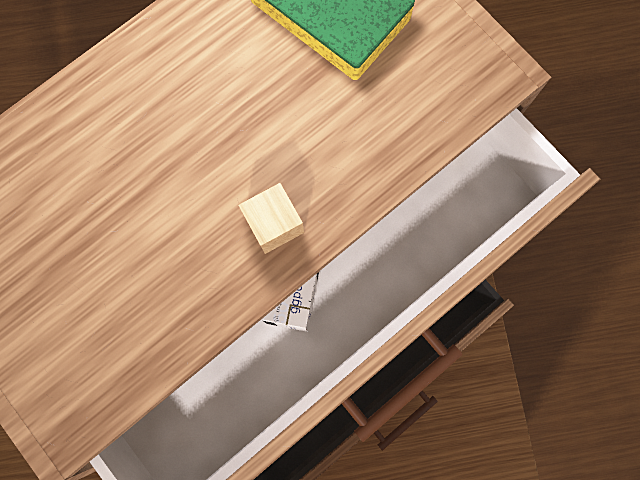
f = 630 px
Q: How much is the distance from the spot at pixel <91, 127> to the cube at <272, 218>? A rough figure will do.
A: 17 centimeters.
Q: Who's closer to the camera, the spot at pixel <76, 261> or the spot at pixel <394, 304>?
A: The spot at pixel <76, 261>.
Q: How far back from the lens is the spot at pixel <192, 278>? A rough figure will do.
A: 46 centimeters.
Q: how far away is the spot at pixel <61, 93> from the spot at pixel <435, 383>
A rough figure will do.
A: 68 centimeters.
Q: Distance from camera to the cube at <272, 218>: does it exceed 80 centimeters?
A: No.
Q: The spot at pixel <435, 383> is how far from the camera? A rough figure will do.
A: 95 centimeters.
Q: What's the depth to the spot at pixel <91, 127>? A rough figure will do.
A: 48 centimeters.
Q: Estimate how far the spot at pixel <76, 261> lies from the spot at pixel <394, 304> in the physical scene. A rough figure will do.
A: 26 centimeters.
